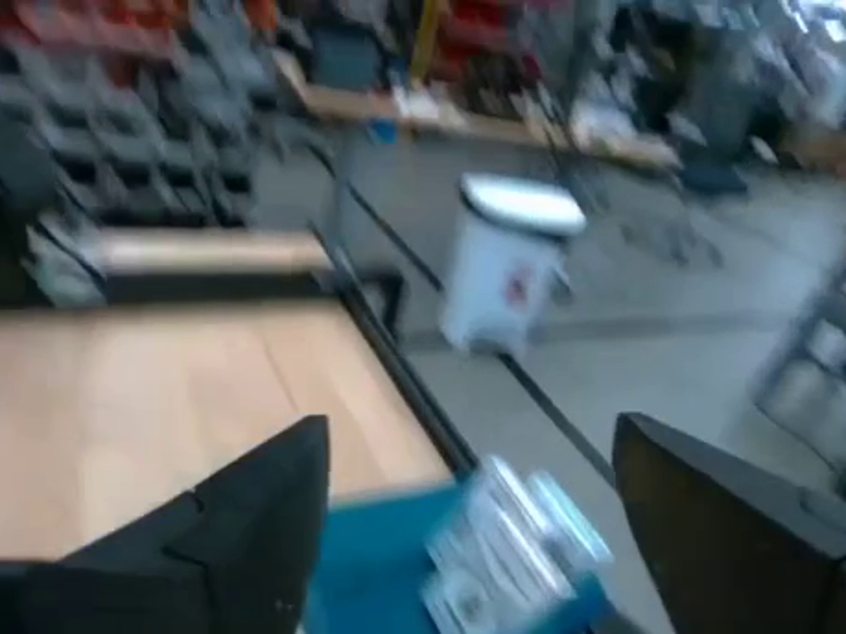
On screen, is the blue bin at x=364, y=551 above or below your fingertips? below
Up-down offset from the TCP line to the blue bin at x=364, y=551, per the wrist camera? down: 24.8 cm
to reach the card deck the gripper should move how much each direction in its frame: right: 5.3 cm, down: 20.5 cm, forward: 21.8 cm
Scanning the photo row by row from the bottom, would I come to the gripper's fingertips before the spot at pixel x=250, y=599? no
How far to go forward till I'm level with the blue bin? 26.1 cm
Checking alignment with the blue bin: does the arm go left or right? left
